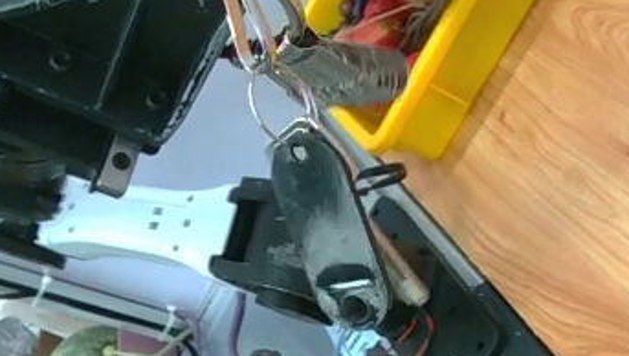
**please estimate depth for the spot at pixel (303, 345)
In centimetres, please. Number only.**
66.0

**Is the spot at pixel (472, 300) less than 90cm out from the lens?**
yes

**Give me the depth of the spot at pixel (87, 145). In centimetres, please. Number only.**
25.7

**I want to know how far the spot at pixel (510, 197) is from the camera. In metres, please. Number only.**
0.518

